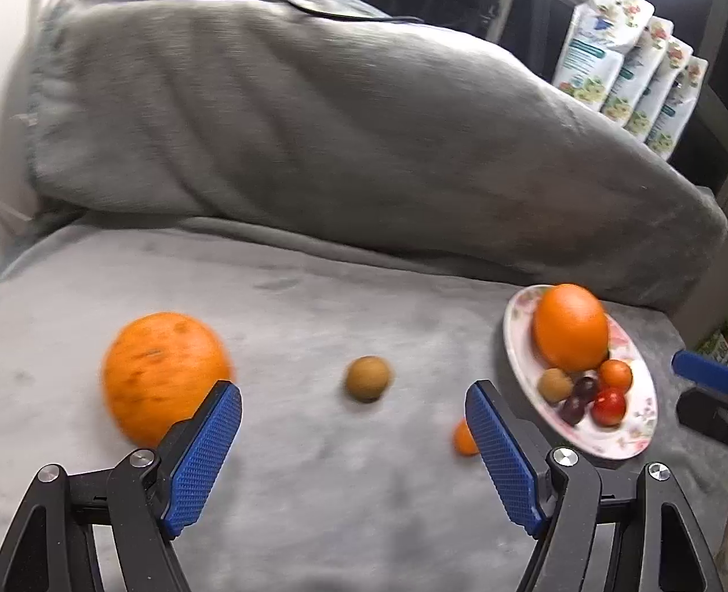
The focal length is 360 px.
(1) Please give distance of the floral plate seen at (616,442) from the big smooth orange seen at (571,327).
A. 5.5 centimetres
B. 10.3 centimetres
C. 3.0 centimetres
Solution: B
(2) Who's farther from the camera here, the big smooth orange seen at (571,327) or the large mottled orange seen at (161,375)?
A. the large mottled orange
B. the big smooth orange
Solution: B
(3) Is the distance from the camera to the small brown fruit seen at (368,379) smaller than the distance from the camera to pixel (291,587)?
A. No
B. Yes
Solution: A
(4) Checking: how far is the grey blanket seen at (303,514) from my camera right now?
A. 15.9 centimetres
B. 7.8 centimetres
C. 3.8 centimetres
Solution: A
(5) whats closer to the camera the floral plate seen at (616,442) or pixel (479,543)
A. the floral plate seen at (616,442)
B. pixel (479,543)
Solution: B
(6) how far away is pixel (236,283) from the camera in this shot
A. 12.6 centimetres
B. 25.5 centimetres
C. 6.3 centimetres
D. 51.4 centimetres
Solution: B
